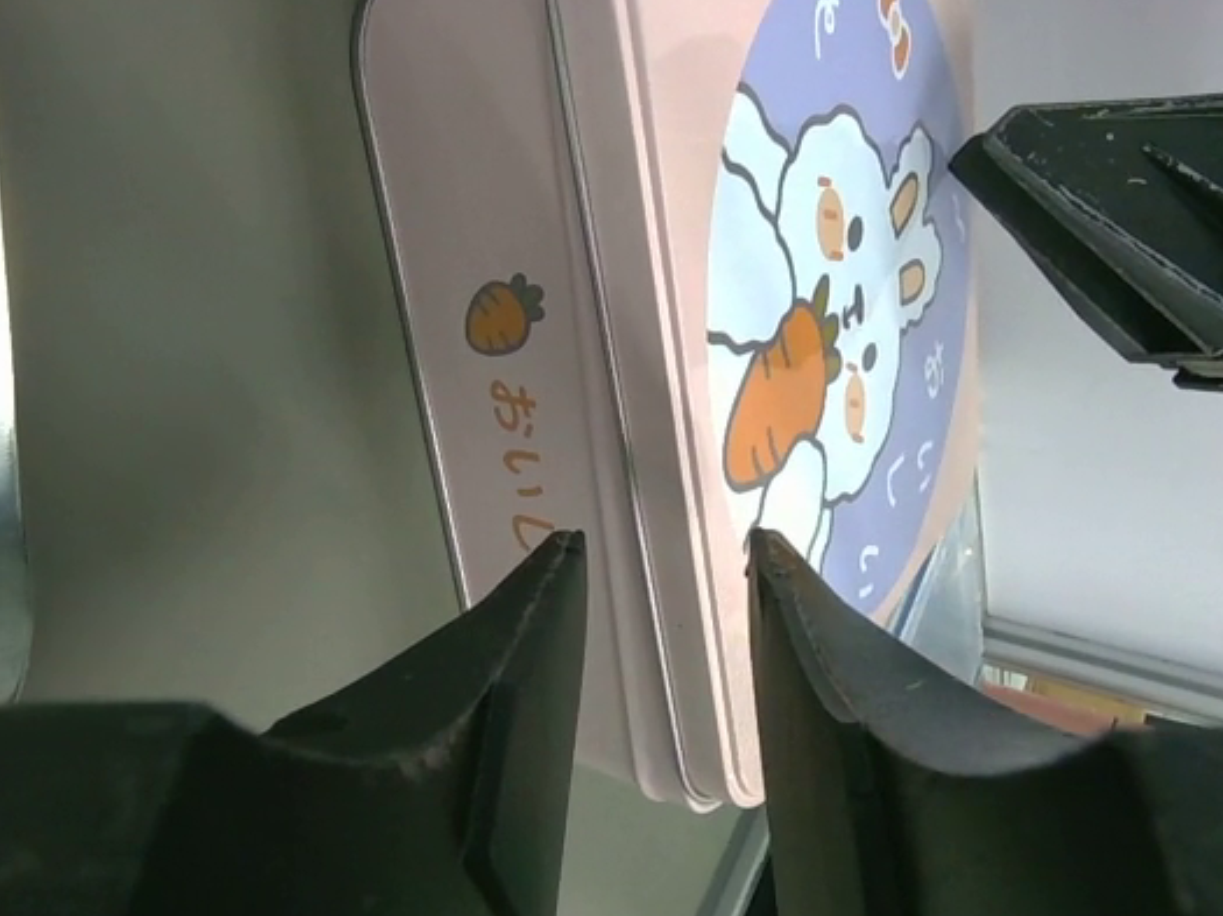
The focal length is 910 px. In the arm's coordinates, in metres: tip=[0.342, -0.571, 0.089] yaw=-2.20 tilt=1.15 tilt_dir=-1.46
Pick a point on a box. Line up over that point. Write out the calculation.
Box: at (665, 129)
Where the gripper would land: (410, 500)
Gap right in the picture ≈ 0.000 m
Gap up in the picture ≈ 0.066 m
Picture right, in the arm's axes = (cos(yaw), sin(yaw)) = (cos(-2.20), sin(-2.20)) = (-0.589, -0.808)
Picture up, in the arm's axes = (-sin(yaw), cos(yaw)) = (0.808, -0.589)
Move = gap right * picture right + gap up * picture up = 0.000 * (-0.589, -0.808) + 0.066 * (0.808, -0.589) = (0.053, -0.039) m
Goal = tip + move = (0.342, -0.571) + (0.053, -0.039) = (0.395, -0.610) m
Length of the move = sqrt(0.053^2 + (-0.039)^2) = 0.066 m
Already lined up (within 0.02 m)? 0.066 >= 0.02, so no
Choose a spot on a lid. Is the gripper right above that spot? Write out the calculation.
Lid: at (765, 31)
Where the gripper would land: (410, 500)
Gap right in the picture ≈ 0.031 m
Gap up in the picture ≈ 0.085 m
Picture right, in the arm's axes = (cos(yaw), sin(yaw)) = (cos(-2.20), sin(-2.20)) = (-0.589, -0.808)
Picture up, in the arm's axes = (-sin(yaw), cos(yaw)) = (0.808, -0.589)
Move = gap right * picture right + gap up * picture up = 0.031 * (-0.589, -0.808) + 0.085 * (0.808, -0.589) = (0.050, -0.075) m
Goal = tip + move = (0.342, -0.571) + (0.050, -0.075) = (0.392, -0.646) m
Length of the move = sqrt(0.050^2 + (-0.075)^2) = 0.090 m
Lined up (within 0.02 m)? 0.090 >= 0.02, so no
